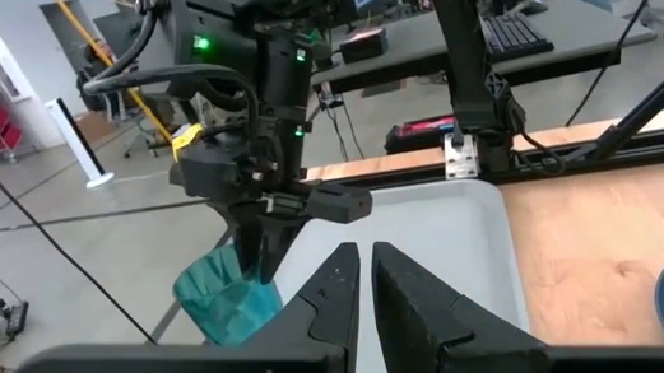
**Question:** From the spot at pixel (528, 23), how far is the spot at pixel (66, 69) in cm?
**Answer:** approx. 608.6 centimetres

**Question:** From the spot at pixel (165, 260), how far is the spot at pixel (417, 24) in cm?
**Answer:** approx. 209.1 centimetres

**Question:** From the spot at pixel (358, 176), how far is the spot at pixel (490, 148) in cm?
**Answer:** approx. 25.1 centimetres

**Question:** what is distance of the spot at pixel (417, 24) to the camera
Give it in cm.
**Answer:** approx. 129.7 centimetres

**Question:** When you look at this picture and think about how far things are from the camera, which would you say is nearer, the spot at pixel (358, 176) or the spot at pixel (165, 260)?
**Answer:** the spot at pixel (358, 176)

**Question:** What's the depth of the spot at pixel (66, 69) in this frame in cm?
**Answer:** approx. 550.2 centimetres

**Question:** Is the camera closer to the spot at pixel (528, 23) than to the spot at pixel (490, 148)? True or false?
**Answer:** false

**Question:** Has the spot at pixel (404, 345) got more than 4.1 centimetres of space between it and the camera? True or false?
**Answer:** true

